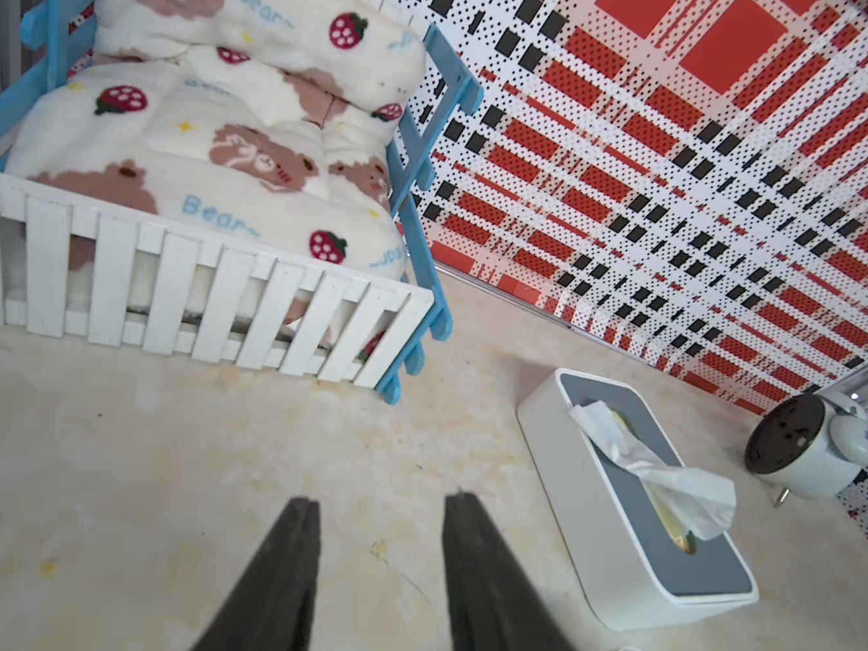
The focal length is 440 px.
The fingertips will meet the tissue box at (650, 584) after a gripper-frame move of 185 millimetres right, 221 millimetres down and 113 millimetres forward.
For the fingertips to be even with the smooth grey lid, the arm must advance 133 millimetres.
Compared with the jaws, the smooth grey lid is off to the right.
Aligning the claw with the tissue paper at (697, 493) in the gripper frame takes 226 millimetres right and 180 millimetres down.
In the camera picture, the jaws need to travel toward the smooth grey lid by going down.
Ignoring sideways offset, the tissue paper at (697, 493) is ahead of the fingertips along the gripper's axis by 147 millimetres.
